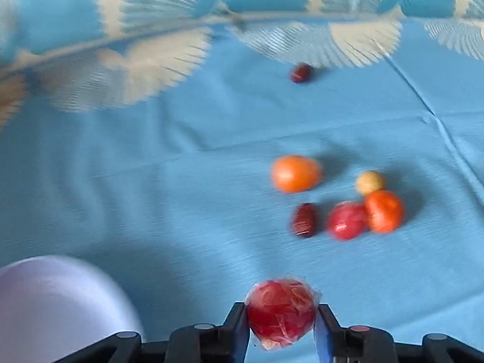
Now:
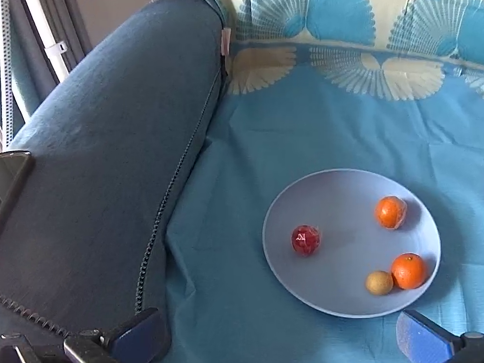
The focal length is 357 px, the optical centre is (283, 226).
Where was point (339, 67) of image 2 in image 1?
[72, 80]
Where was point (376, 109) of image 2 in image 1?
[98, 130]
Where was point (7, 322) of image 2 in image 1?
out of view
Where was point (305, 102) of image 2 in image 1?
[19, 149]
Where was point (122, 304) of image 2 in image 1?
out of view
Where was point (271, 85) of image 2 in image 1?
out of view
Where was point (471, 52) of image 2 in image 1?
out of view
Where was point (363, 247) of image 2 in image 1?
out of view
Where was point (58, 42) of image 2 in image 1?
out of view
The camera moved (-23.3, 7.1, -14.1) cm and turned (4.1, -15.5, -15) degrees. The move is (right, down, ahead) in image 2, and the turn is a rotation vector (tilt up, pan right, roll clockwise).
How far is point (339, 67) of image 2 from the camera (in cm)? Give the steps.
Same point in image 1: (72, 80)
Lens distortion: too large to triangulate
Depth ≈ 63.2 cm
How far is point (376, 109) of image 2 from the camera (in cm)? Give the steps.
Same point in image 1: (98, 130)
Lens distortion: too large to triangulate
Depth ≈ 55.7 cm
